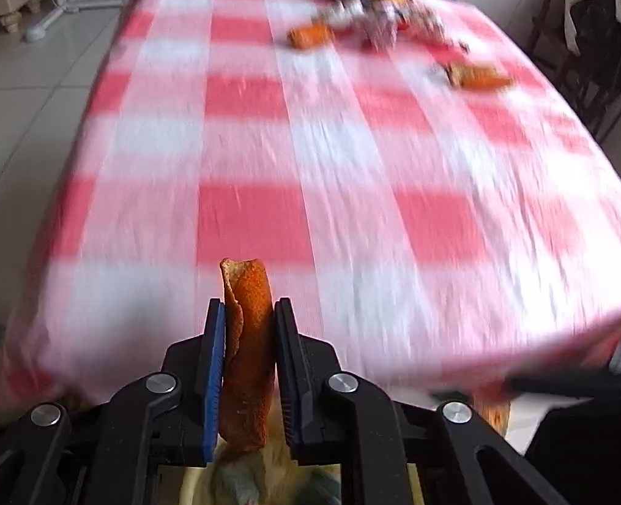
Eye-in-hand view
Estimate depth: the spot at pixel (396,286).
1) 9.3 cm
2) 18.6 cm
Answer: 2
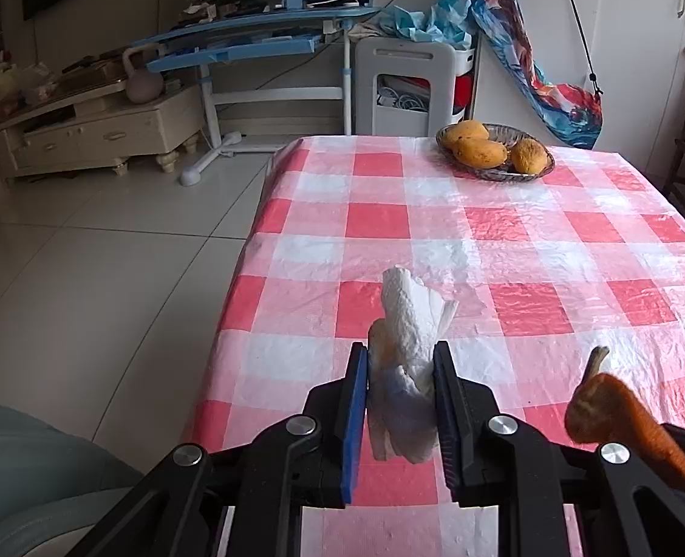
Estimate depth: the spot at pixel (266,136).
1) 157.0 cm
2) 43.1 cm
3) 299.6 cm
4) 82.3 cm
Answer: 1
